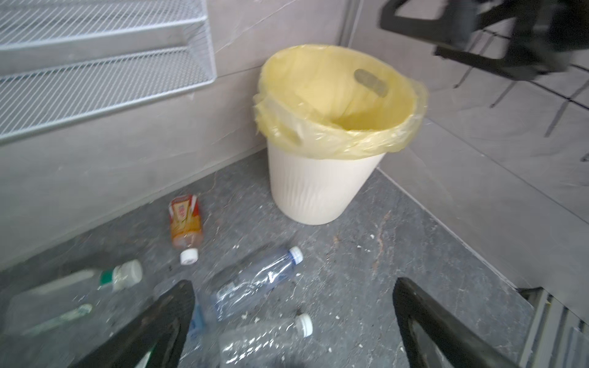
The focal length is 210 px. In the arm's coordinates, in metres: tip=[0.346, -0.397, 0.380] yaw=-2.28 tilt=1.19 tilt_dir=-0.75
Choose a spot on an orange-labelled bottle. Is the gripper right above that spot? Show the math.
Orange-labelled bottle: at (185, 219)
Going straight down, the gripper lands at: (273, 348)
Gap right in the picture ≈ -0.194 m
Gap up in the picture ≈ 0.194 m
Picture right, in the arm's axes = (cos(yaw), sin(yaw)) = (cos(-2.28), sin(-2.28)) = (-0.651, -0.759)
Picture up, in the arm's axes = (-sin(yaw), cos(yaw)) = (0.759, -0.651)
Move = gap right × picture right + gap up × picture up = -0.194 × (-0.651, -0.759) + 0.194 × (0.759, -0.651) = (0.274, 0.021) m
Target = tip + move = (0.346, -0.397) + (0.274, 0.021) = (0.620, -0.376) m
Distance to move = √(0.274² + 0.021²) = 0.275 m
Lined up (within 0.02 m)? 0.275 ≥ 0.02, so no
